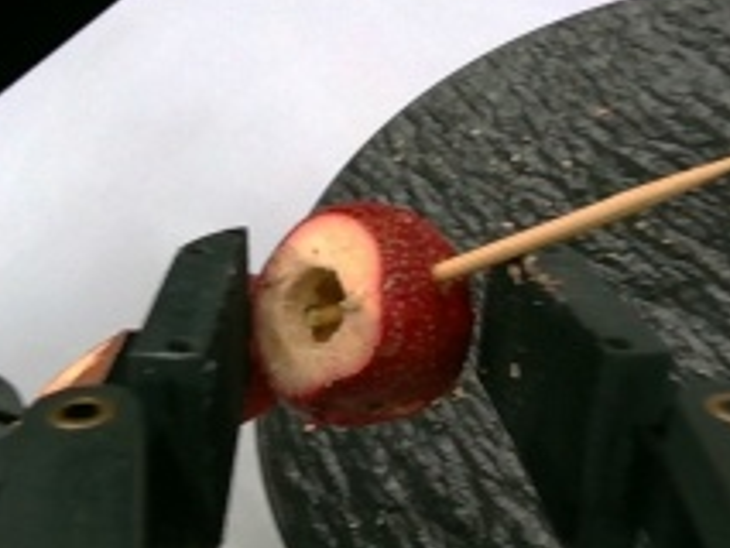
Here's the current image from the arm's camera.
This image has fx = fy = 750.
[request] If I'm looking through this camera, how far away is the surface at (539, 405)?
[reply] 3.5 in.
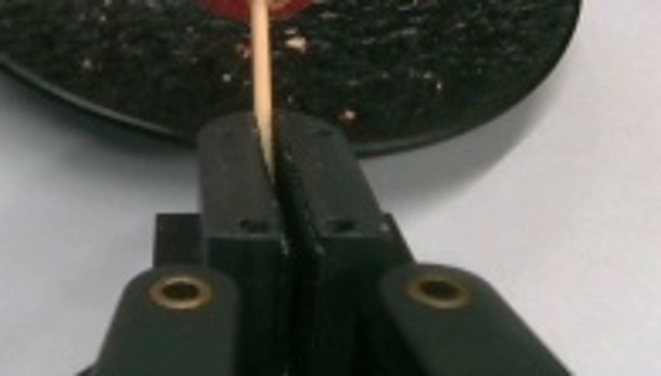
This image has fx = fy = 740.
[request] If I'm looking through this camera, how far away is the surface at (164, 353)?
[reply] 2.4 in.
